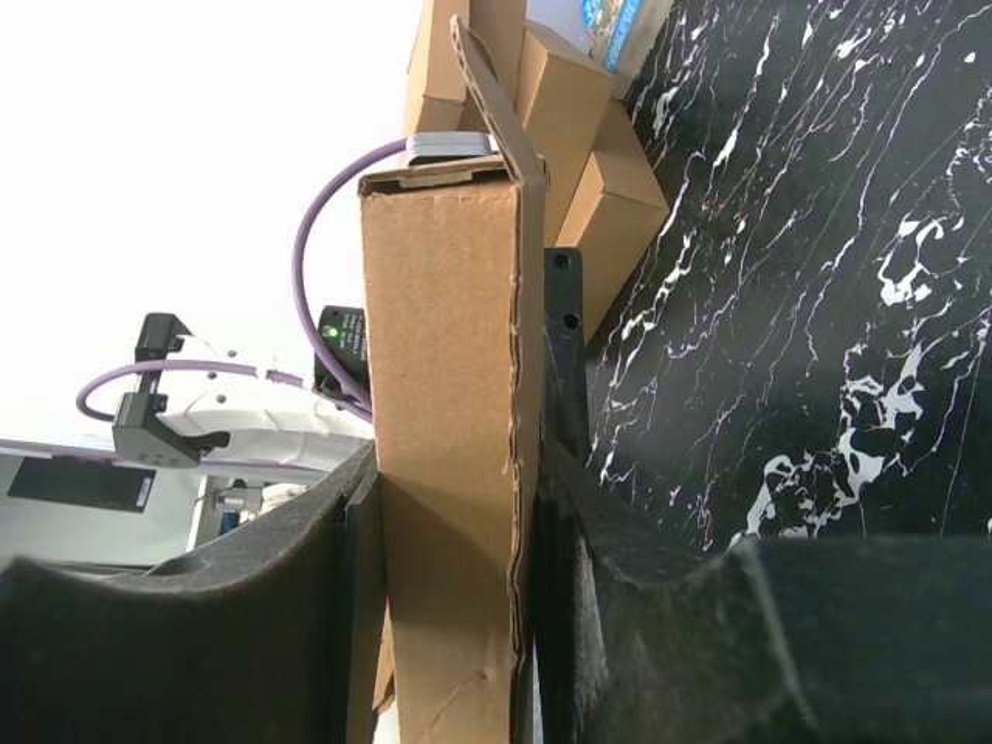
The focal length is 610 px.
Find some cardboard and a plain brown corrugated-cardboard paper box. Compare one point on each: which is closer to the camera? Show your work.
Cardboard: at (436, 86), depth ≈ 44.4 cm
Plain brown corrugated-cardboard paper box: at (453, 231), depth ≈ 9.9 cm
Depths: 9.9 < 44.4
Answer: plain brown corrugated-cardboard paper box
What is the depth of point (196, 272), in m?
0.836
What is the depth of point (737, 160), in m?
0.413
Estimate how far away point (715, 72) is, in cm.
45.7
